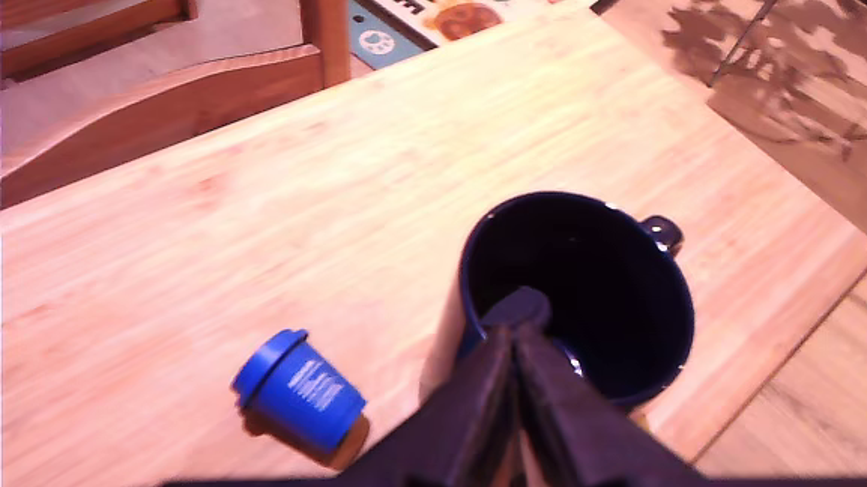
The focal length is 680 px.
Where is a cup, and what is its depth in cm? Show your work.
Location: (286, 384)
Edges: (256, 352), (343, 439)
Size in pixels = √((343 − 256)² + (439 − 352)²) = 123 px
Actual size ≈ 4.5 cm
Distance = focal length × actual size ÷ size in pixels = 680 × 4.5 ÷ 123 = 24.9 cm
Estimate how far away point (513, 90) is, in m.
0.42
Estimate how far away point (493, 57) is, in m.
0.44
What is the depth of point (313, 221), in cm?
33.0
